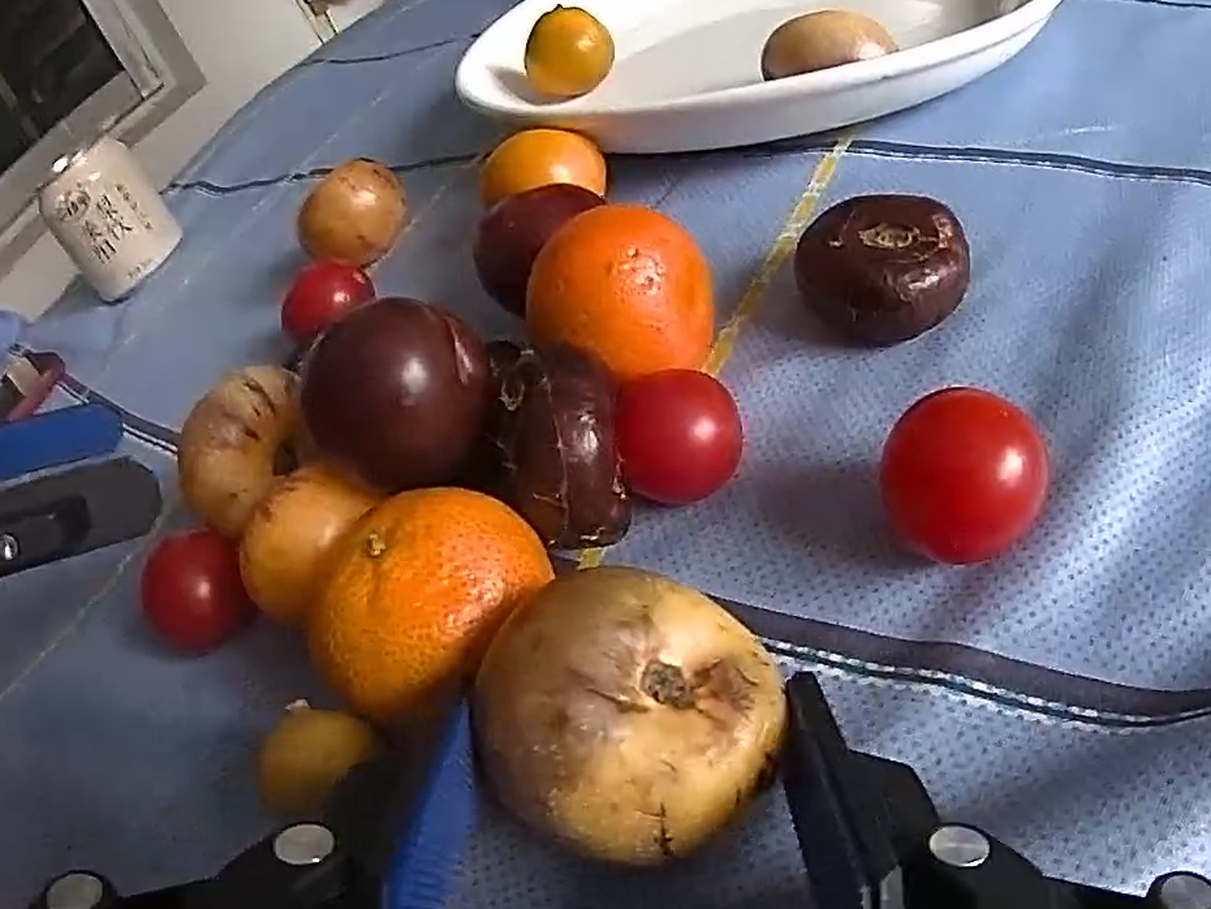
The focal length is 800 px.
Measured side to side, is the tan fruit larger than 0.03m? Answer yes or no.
yes

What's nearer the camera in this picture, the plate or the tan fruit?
the tan fruit

